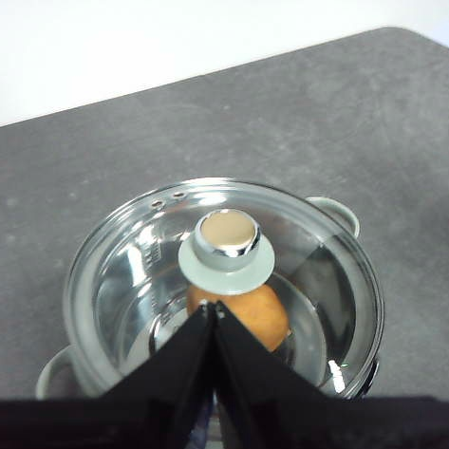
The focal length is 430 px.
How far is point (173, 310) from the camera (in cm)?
42.6
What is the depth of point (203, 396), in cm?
10.6
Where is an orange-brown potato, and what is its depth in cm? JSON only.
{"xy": [258, 308], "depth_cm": 35.6}
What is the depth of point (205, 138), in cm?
70.6
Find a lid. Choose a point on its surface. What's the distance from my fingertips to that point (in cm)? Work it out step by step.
Where the fingertips would meet: at (212, 315), depth ≈ 13.3 cm
Lid: at (127, 282), depth ≈ 38.4 cm
Ahead = object depth − fingertip depth = 38.4 − 13.3 = 25.1 cm
Right of the fingertips ≈ -7.5 cm
Down from the fingertips ≈ 2.1 cm
Straight-line distance = √(ahead² + right² + down²) = √(25.1² + (-7.5)² + 2.1²) = 26.3 cm
